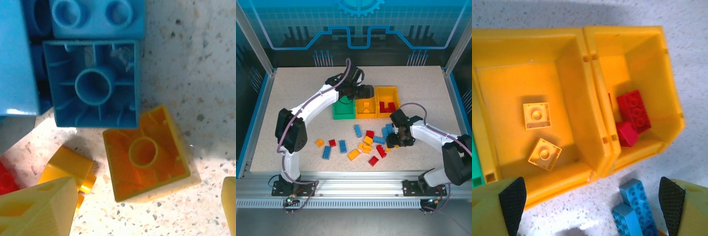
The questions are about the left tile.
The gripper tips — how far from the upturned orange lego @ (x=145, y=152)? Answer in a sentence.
The distance separating the upturned orange lego @ (x=145, y=152) from the fingertips is 0.6 in.

